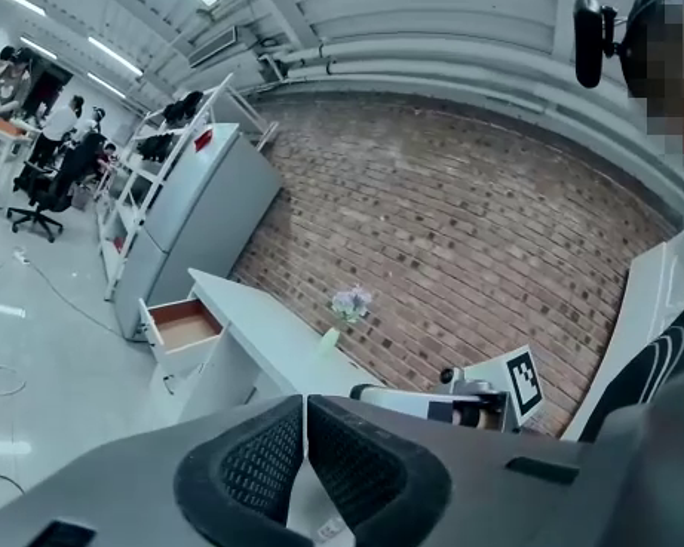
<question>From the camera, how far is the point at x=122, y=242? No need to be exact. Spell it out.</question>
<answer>one thousand six hundred eighty-two millimetres</answer>
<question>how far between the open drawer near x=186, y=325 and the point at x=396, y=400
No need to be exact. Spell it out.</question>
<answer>one thousand seventy-eight millimetres</answer>
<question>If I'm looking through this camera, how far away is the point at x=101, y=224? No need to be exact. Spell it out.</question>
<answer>one thousand nine hundred eleven millimetres</answer>
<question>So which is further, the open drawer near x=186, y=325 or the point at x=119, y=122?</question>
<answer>the point at x=119, y=122</answer>
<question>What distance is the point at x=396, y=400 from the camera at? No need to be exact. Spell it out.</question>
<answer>one hundred sixty millimetres</answer>
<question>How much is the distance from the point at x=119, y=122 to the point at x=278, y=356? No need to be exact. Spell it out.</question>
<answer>six thousand five hundred eighty-one millimetres</answer>
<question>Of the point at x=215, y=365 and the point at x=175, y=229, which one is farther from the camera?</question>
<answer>the point at x=175, y=229</answer>
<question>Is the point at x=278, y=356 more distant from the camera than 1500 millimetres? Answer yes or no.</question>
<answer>no</answer>
